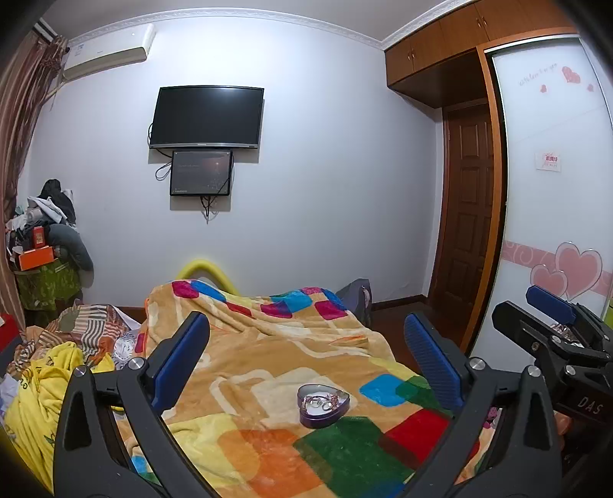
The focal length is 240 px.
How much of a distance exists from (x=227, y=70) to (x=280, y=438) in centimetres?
190.5

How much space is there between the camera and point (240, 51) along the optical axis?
123.3 cm

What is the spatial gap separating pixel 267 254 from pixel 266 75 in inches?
51.65

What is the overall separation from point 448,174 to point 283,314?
1995 mm

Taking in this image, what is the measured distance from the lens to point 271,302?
984 millimetres

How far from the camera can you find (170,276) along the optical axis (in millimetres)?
1425

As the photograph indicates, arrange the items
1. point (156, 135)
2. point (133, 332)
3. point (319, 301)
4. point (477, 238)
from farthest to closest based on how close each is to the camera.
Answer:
point (477, 238)
point (156, 135)
point (319, 301)
point (133, 332)

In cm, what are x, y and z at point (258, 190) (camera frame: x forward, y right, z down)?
(152.1, -32.4, -37.3)

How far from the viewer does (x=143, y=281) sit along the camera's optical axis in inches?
53.50

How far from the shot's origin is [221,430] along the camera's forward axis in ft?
0.883

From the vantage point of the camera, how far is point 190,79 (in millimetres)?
1176

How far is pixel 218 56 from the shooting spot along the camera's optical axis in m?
1.191

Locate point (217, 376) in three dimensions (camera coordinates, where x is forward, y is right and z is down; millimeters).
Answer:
(431, -196, 282)

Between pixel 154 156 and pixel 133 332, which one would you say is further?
pixel 154 156

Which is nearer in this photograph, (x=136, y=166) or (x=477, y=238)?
(x=136, y=166)

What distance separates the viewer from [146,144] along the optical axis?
118.7 cm

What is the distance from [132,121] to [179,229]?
87.2 centimetres

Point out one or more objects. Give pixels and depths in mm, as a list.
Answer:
- soft blanket (267, 367): 477 mm
